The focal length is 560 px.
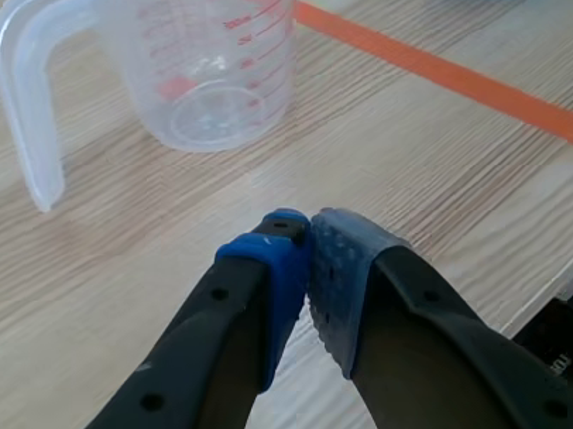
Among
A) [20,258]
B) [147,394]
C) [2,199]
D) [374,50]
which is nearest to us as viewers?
[147,394]

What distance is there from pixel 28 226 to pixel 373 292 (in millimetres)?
182

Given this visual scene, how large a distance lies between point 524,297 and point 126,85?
0.181 meters

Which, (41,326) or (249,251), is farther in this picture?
(41,326)

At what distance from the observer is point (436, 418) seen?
0.095m

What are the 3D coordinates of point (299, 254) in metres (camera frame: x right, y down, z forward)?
(0.003, 0.010, 0.133)

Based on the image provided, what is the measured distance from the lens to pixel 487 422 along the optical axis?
8.0 cm

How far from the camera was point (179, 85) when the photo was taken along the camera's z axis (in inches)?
9.06

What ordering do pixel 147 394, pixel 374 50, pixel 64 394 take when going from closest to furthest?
pixel 147 394 < pixel 64 394 < pixel 374 50

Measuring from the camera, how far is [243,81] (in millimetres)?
236

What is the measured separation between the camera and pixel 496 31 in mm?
314

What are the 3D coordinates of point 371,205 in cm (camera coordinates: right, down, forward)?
(3.5, -0.4, 23.2)

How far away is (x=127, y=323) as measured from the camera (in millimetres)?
200

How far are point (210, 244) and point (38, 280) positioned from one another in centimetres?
7.2

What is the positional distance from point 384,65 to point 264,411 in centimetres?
20.0

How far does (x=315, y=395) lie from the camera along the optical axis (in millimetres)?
175

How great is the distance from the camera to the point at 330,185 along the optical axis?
242 millimetres

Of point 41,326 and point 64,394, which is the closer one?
point 64,394

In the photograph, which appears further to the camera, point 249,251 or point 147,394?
point 249,251

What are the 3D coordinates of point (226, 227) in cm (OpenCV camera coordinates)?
(-2.5, 0.6, 23.0)

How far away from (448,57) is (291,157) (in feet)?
0.360

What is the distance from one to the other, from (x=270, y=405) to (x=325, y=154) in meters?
0.123

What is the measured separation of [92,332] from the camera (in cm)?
19.9
